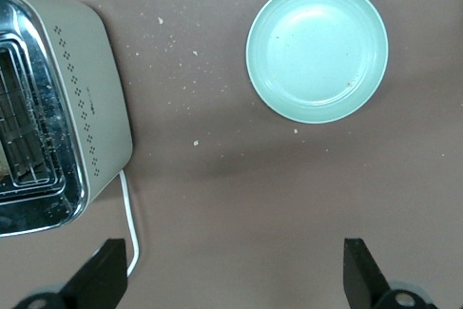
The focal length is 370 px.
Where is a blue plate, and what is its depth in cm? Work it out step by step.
Pixel: (317, 46)
Opposite edges: (246, 51), (387, 51)
Size in the image = 387 - 246 = 141 px
Physical size ≈ 19.9 cm
Distance = focal length * physical size / size in the image = 370 * 19.9 / 141 = 52.2 cm
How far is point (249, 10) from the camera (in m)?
0.52
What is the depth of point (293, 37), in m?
0.53
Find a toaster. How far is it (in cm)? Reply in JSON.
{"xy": [33, 55], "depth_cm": 34.6}
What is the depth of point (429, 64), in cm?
54.5
